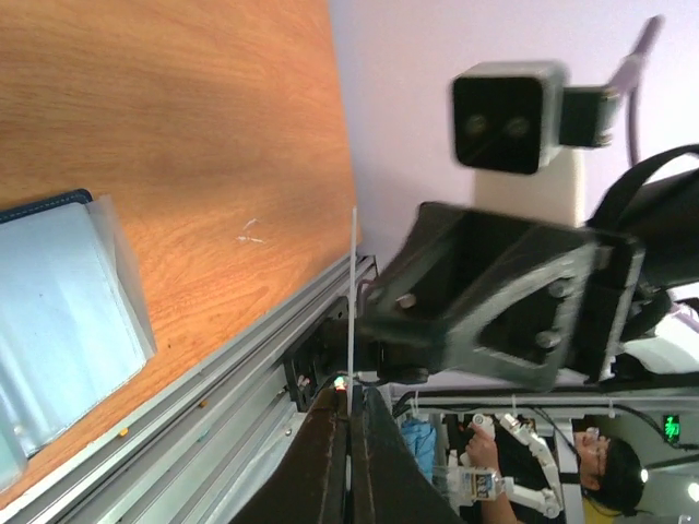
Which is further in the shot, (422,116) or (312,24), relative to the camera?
(422,116)

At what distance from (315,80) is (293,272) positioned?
0.936ft

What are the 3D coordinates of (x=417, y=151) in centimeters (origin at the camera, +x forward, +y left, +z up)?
(72.9, -12.2, 18.4)

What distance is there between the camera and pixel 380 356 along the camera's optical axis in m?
0.458

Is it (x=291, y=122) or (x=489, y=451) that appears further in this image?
(x=489, y=451)

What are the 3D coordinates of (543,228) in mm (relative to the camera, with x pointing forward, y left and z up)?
(169, -78, 12)

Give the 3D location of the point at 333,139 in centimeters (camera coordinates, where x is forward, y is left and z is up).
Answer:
(63.9, 1.8, 17.9)

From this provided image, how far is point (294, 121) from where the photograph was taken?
50.2 centimetres

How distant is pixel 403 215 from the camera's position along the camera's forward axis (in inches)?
29.99

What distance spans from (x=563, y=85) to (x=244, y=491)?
1.115 feet

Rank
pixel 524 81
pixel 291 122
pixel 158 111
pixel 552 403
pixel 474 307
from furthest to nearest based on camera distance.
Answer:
pixel 552 403 → pixel 291 122 → pixel 158 111 → pixel 524 81 → pixel 474 307

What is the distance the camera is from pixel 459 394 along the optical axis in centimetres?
79.9

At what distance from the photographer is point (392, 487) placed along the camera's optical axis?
0.183ft

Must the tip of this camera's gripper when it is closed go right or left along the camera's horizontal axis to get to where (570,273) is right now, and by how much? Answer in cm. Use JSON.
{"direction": "right", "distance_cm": 8.2}

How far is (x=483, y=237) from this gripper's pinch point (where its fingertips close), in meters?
0.124

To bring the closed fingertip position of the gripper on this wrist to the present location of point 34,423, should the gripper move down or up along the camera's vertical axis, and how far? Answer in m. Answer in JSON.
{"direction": "down", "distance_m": 0.036}

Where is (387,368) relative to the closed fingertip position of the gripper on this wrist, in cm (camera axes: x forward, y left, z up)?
(35.7, -4.3, -8.2)

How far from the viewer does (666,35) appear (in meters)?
0.584

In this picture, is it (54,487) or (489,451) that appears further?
(489,451)

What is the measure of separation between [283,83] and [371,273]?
39.0 cm

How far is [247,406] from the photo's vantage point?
0.353 meters

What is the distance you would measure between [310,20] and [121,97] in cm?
41.9

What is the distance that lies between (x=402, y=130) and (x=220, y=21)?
1.357 feet

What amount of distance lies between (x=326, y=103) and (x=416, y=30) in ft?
0.699

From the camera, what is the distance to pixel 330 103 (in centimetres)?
63.7

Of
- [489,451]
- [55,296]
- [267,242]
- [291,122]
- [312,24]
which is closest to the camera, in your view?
[55,296]

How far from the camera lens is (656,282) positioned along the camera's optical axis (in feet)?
0.736
